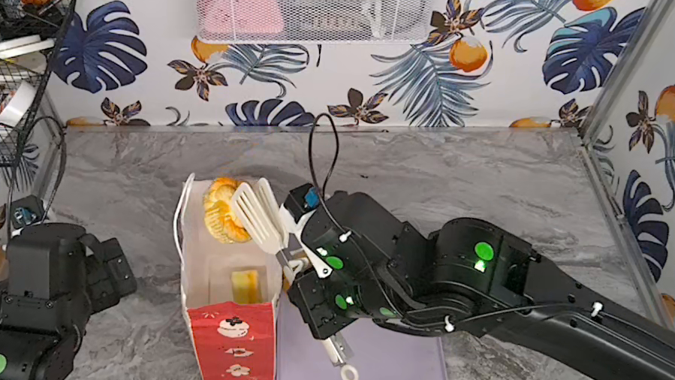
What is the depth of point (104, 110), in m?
1.24
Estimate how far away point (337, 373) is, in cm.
61.3
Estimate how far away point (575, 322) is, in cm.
41.3
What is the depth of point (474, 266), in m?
0.42
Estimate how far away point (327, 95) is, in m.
1.21
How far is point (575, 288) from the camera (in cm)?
43.1
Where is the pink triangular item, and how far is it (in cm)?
(245, 7), 88.5 cm
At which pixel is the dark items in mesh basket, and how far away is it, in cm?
(326, 2), 96.0 cm
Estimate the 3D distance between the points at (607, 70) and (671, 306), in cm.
47.5
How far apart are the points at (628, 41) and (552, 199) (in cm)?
33.2
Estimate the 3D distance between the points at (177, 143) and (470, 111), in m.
0.65
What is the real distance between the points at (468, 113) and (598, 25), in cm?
29.5
